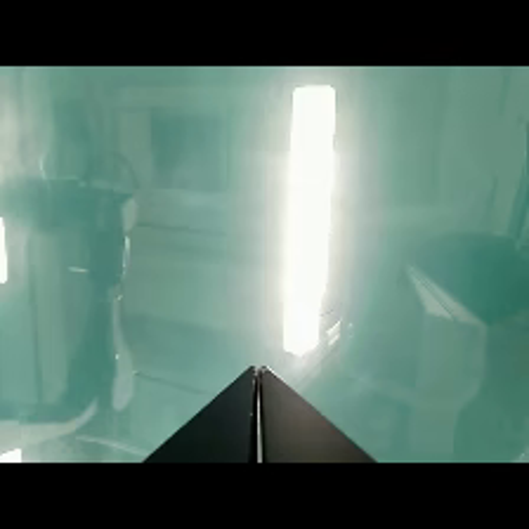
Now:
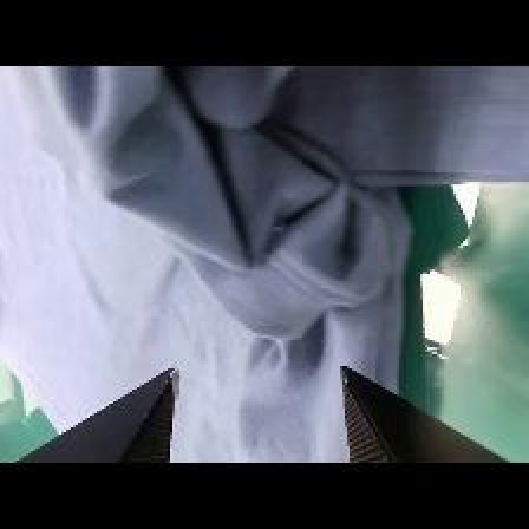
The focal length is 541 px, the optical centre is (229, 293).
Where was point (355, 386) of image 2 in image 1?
on the gripper
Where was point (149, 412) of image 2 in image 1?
on the gripper
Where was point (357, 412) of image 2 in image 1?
on the gripper
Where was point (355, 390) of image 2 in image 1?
on the gripper
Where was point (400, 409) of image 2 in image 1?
on the gripper
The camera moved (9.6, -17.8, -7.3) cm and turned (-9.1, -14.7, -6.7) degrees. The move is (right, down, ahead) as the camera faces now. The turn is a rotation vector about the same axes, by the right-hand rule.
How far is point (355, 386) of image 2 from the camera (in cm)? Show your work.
In image 1: it moves with the camera, so can't triangulate
Depth ≈ 14.9 cm
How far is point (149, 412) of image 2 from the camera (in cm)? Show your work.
In image 1: it moves with the camera, so can't triangulate
Depth ≈ 13.5 cm
